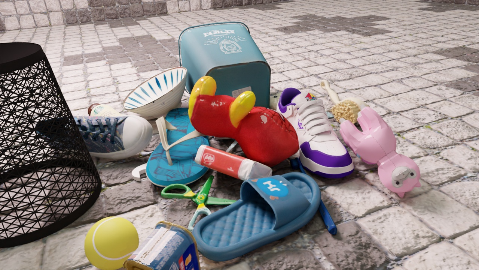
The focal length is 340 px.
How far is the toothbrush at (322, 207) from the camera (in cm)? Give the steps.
Opposite edges: (293, 158), (335, 235)
Real size across the view ≈ 14.1 cm
Apparent size = √((335 − 293)² + (235 − 158)²) = 88 px
Depth = focal length × real size / apparent size = 340 × 14.1 / 88 = 54.5 cm
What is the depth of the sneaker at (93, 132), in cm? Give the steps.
Opposite edges: (36, 133), (152, 133)
Real size across the view ≈ 22.6 cm
Apparent size = 152 − 36 = 116 px
Depth = focal length × real size / apparent size = 340 × 22.6 / 116 = 66.2 cm
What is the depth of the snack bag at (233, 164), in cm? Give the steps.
Opposite edges: (197, 150), (270, 176)
Real size across the view ≈ 13.1 cm
Apparent size = √((270 − 197)² + (176 − 150)²) = 77 px
Depth = focal length × real size / apparent size = 340 × 13.1 / 77 = 57.8 cm
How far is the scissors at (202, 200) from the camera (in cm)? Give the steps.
Opposite edges: (190, 231), (235, 200)
Real size across the view ≈ 8.5 cm
Apparent size = √((235 − 190)² + (231 − 200)²) = 55 px
Depth = focal length × real size / apparent size = 340 × 8.5 / 55 = 52.5 cm
